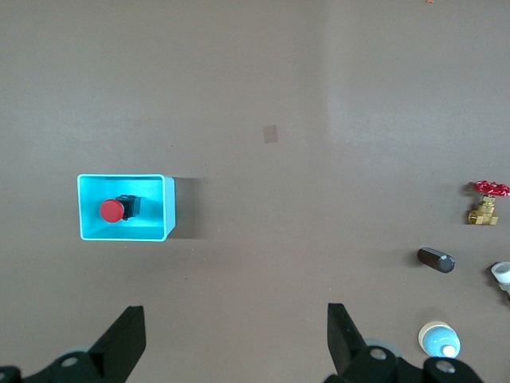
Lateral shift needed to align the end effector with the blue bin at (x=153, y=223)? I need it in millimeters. It's 182 mm to the left.
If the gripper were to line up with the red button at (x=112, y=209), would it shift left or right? Going by the photo, left.
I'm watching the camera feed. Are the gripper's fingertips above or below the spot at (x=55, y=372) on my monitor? The gripper's fingertips appear above the spot at (x=55, y=372) in the picture.
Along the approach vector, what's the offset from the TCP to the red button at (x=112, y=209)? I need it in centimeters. 32.8 cm more.
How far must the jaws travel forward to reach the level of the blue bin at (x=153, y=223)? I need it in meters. Around 0.403 m to go.
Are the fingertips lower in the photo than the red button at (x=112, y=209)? Yes.
